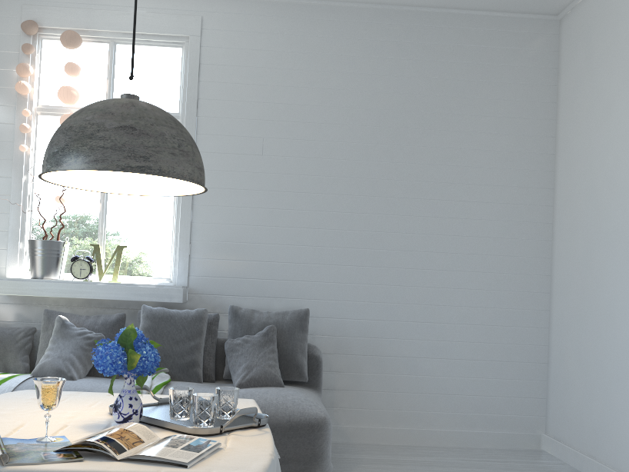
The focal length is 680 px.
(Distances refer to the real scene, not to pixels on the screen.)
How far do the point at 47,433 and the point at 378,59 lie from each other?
4.46 meters

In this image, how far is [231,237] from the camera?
18.6 ft

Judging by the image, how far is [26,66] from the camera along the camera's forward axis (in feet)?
18.2

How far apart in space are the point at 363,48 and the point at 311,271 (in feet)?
6.36

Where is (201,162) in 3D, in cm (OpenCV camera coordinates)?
(-41, -27, 249)

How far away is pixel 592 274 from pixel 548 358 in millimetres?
1004

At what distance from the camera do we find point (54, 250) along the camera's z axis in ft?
17.4

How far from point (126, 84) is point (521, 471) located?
172 inches

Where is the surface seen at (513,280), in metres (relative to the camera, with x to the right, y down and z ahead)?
(1.68, 0.38, 5.80)

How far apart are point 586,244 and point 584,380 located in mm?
1020

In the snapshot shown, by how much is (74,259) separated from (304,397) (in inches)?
86.9

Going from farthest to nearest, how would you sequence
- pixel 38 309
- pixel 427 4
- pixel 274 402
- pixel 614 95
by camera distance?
pixel 427 4
pixel 38 309
pixel 614 95
pixel 274 402

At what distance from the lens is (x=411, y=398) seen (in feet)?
18.6

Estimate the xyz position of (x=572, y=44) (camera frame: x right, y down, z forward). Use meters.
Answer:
(2.10, -1.56, 5.71)

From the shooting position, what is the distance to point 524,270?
5817 millimetres

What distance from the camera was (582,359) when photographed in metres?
5.15

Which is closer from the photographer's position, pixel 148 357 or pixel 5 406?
pixel 148 357

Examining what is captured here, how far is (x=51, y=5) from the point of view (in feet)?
18.7

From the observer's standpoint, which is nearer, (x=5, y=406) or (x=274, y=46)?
(x=5, y=406)

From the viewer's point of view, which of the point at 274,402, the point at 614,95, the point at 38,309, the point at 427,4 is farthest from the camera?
the point at 427,4

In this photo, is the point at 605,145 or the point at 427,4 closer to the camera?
the point at 605,145

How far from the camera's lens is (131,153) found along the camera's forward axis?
7.32 ft

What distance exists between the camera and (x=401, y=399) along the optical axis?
5655 mm
